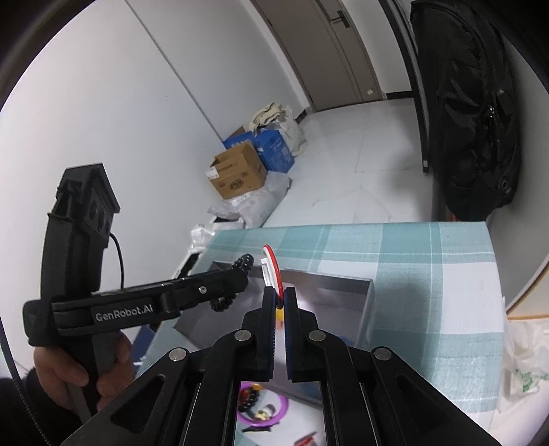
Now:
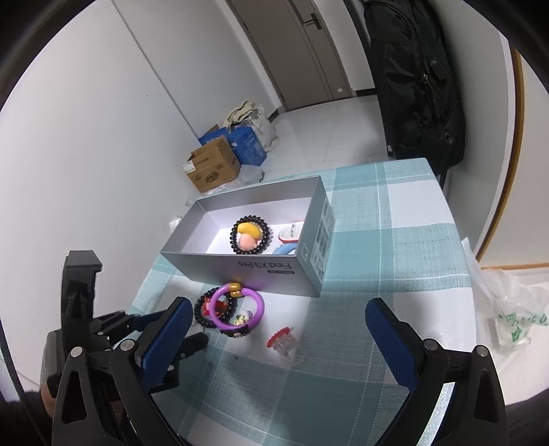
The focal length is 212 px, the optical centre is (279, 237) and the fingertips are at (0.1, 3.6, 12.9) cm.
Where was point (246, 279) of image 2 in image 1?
[273, 382]
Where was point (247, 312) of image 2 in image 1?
[269, 407]
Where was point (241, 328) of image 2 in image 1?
[263, 426]
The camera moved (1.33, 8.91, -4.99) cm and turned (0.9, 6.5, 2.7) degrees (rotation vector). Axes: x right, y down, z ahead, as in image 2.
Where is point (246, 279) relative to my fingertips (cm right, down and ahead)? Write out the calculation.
Match in image 1: (273, 382)
Lens distortion: too large to triangulate
Depth ≈ 19.5 cm
Right of the camera = (x − centre x) × depth ÷ focal length = (246 − 279) × 19.5 ÷ 212 = -3.0 cm
Down from the camera = (y − centre y) × depth ÷ focal length = (279 − 237) × 19.5 ÷ 212 = 3.9 cm
From the fingertips = (right, down, depth) − fingertips = (-3.0, 3.9, 19.5) − (0.1, 3.6, 12.9) = (-3.1, 0.3, 6.6) cm
Between the fingers? no
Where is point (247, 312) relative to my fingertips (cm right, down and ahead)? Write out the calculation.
Match in image 1: (269, 407)
Lens distortion: too large to triangulate
Depth ≈ 19.2 cm
Right of the camera ≈ -3.1 cm
Down from the camera ≈ 7.1 cm
From the fingertips = (right, down, depth) − fingertips = (-3.1, 7.1, 19.2) − (0.1, 3.6, 12.9) = (-3.2, 3.5, 6.3) cm
Between the fingers? no
